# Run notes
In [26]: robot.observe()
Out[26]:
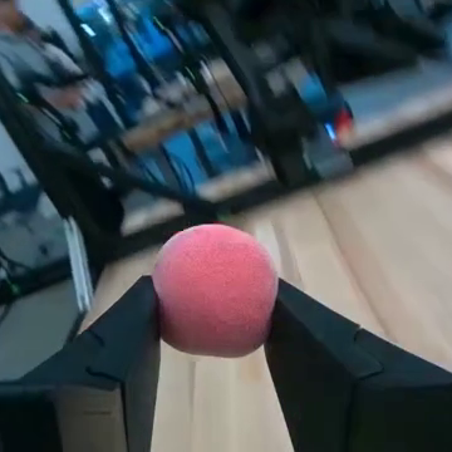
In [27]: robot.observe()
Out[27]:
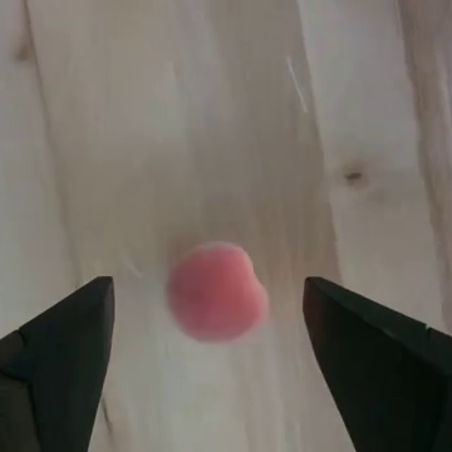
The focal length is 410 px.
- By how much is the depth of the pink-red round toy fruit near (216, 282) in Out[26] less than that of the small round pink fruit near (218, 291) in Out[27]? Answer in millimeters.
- 43 millimetres
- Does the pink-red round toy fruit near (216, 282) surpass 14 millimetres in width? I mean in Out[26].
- Yes
